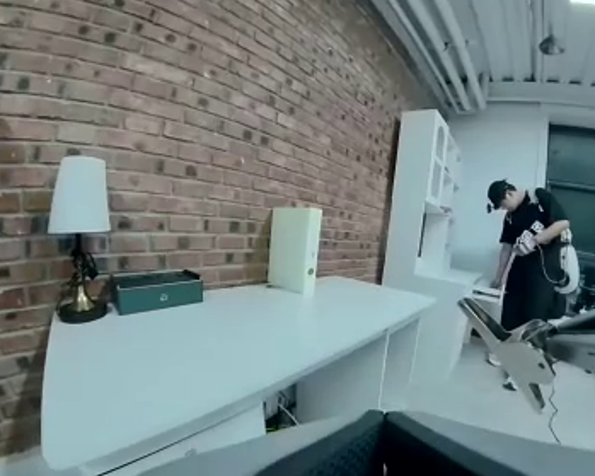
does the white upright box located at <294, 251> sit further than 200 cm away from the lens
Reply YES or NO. NO.
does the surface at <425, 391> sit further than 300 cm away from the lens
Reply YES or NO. NO.
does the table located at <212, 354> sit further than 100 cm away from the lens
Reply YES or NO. NO.
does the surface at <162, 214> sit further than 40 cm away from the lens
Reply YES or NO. YES.
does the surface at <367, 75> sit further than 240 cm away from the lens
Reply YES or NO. NO.
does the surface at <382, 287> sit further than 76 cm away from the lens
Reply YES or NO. YES.
